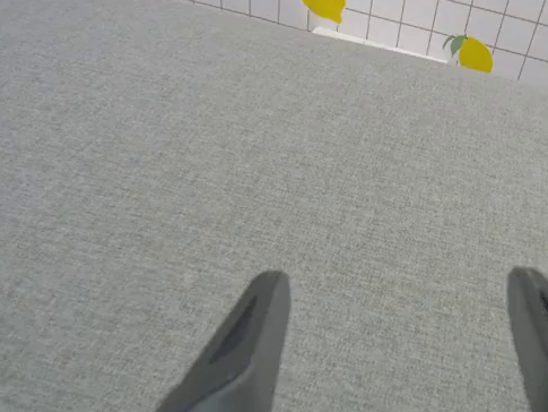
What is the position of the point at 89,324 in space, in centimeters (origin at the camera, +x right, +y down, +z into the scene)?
(-5.6, 3.7, 18.0)

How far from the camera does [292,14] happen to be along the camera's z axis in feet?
2.909

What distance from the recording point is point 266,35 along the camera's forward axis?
0.361m

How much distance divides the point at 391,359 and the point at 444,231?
66mm

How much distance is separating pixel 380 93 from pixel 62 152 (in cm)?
16.0

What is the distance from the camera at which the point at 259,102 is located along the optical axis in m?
0.285

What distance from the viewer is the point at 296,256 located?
201mm

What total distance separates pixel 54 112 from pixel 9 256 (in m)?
0.090

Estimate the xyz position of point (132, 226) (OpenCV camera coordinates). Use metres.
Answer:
(-0.050, 0.008, 0.213)

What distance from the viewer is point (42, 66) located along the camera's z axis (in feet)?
0.999

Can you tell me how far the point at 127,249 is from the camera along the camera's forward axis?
204 millimetres

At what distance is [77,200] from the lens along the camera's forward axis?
0.733 feet

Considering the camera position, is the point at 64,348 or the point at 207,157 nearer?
the point at 64,348

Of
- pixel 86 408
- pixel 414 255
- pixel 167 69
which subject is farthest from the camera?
pixel 167 69

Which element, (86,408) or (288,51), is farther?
(288,51)

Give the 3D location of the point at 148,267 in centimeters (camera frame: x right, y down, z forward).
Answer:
(-4.2, 2.1, 19.8)

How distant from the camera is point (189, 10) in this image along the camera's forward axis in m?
0.387

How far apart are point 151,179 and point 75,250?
0.044 metres

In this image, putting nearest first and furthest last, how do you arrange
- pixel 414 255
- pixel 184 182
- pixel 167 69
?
pixel 414 255, pixel 184 182, pixel 167 69

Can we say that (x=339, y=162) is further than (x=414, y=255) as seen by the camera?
Yes

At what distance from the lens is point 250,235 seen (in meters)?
0.209

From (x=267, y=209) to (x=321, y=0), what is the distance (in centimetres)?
71.7

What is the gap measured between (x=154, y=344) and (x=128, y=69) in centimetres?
17.5
